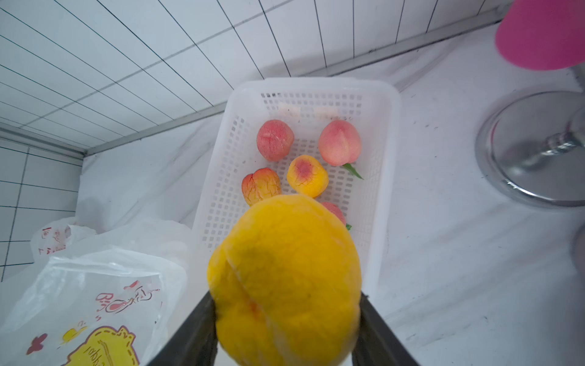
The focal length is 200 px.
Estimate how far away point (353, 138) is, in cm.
31.0
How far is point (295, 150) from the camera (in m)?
0.408
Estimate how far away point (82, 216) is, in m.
0.596
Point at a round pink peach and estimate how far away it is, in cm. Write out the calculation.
Location: (275, 138)
Edges: (261, 126), (288, 153)
Apparent size = √((288 - 261)² + (153 - 126)²) = 38 px
Actual size ≈ 6.6 cm
Distance = focal length · actual size / apparent size = 200 · 6.6 / 38 = 34.7 cm
